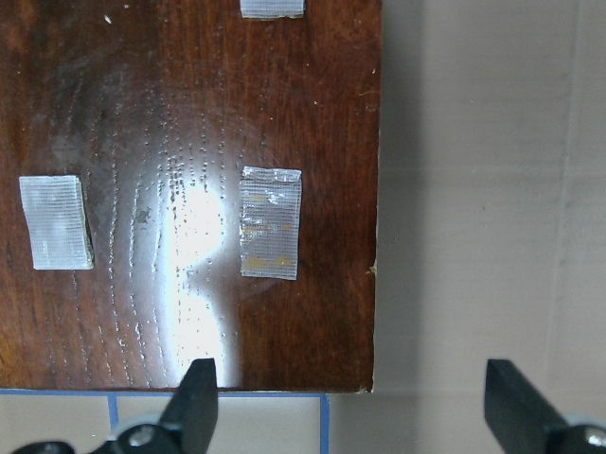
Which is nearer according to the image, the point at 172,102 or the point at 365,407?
the point at 172,102

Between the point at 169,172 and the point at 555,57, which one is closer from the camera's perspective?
the point at 169,172

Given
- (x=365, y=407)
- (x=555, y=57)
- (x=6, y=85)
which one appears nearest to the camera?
(x=6, y=85)

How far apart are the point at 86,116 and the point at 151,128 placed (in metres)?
0.034

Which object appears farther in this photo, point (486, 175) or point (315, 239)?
point (486, 175)

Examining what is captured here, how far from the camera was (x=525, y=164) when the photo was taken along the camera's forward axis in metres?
0.433

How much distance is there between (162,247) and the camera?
0.799 ft

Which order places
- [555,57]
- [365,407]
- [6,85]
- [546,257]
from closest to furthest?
[6,85]
[555,57]
[546,257]
[365,407]

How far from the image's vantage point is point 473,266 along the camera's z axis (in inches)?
17.95

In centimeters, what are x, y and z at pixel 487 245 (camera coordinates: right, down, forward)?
(18.0, 2.0, 45.1)

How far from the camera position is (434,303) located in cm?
46.5

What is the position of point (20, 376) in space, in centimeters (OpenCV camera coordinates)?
(-17.2, 8.9, 26.0)

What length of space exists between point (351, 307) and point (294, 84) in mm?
123

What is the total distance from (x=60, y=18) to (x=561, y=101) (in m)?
0.416

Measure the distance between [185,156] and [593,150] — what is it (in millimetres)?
398

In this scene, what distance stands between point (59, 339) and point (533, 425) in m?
0.249

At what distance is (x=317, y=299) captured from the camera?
245 mm

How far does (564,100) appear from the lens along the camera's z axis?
42.0 cm

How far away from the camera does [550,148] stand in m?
0.430

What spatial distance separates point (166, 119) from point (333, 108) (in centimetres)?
8.7

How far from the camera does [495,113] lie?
423 millimetres

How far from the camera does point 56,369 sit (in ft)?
0.849

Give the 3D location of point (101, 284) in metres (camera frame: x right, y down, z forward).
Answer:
(-0.117, 0.033, 0.248)
